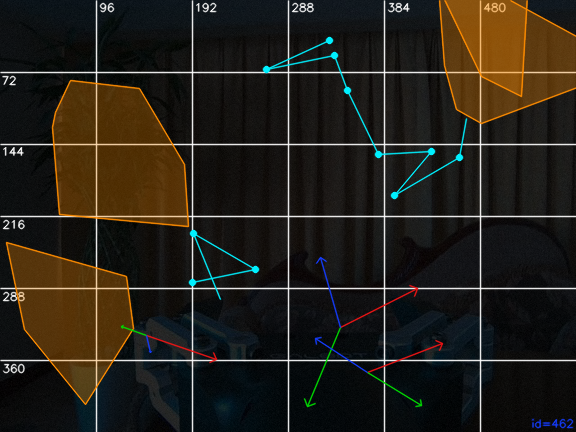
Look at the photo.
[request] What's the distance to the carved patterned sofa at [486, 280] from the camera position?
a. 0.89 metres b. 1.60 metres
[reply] b
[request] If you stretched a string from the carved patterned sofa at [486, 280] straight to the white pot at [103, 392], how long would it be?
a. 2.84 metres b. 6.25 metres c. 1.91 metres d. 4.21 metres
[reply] c
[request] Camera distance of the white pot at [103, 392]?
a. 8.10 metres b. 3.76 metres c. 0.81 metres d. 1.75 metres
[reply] d
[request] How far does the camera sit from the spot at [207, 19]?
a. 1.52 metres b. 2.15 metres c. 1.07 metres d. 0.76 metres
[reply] b
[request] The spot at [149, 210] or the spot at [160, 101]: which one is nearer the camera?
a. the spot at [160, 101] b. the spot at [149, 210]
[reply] a
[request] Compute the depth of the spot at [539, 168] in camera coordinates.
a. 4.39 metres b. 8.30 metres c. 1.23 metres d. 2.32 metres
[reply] d
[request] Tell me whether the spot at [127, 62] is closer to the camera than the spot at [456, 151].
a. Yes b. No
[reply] a
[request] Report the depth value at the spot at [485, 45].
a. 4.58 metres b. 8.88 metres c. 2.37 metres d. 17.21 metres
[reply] c
